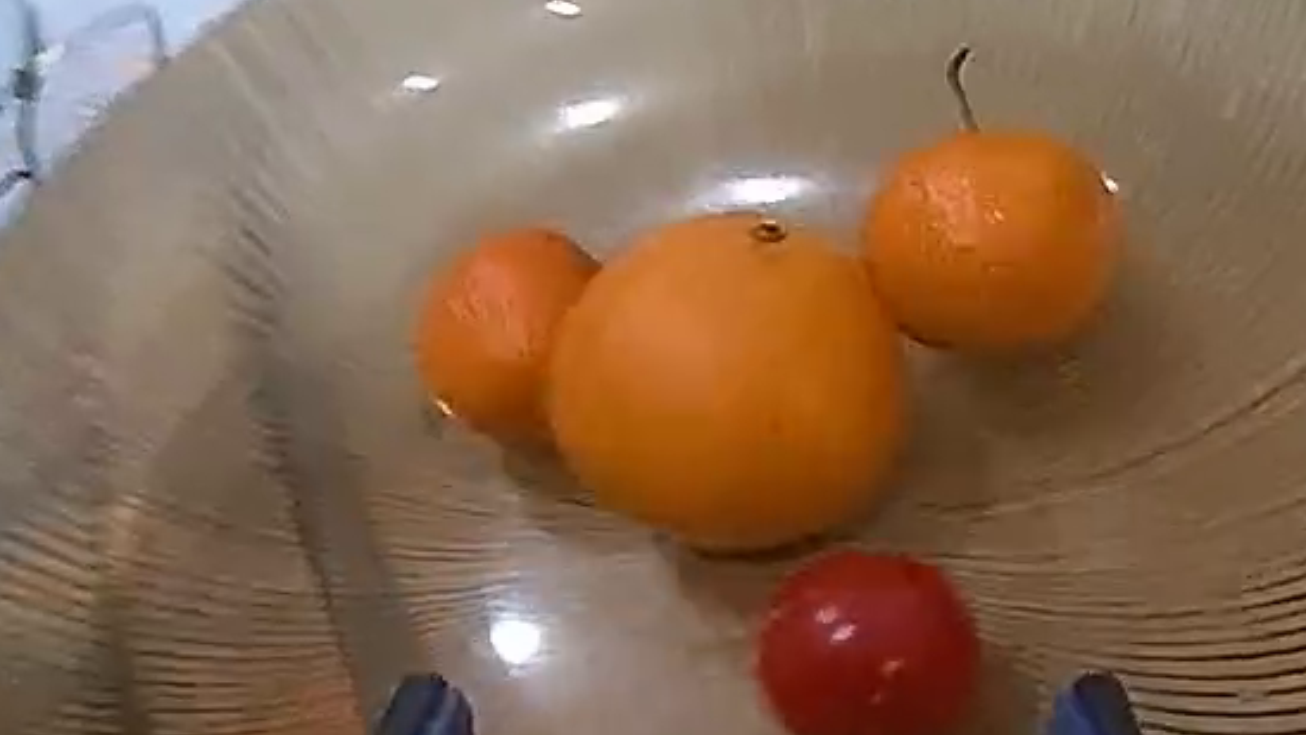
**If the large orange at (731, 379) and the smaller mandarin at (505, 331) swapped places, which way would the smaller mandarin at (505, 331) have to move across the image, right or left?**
Right.

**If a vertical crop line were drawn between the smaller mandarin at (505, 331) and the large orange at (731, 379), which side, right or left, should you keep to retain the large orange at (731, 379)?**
Right.

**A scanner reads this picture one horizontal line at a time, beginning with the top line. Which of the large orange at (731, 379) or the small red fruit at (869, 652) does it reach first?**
The large orange.

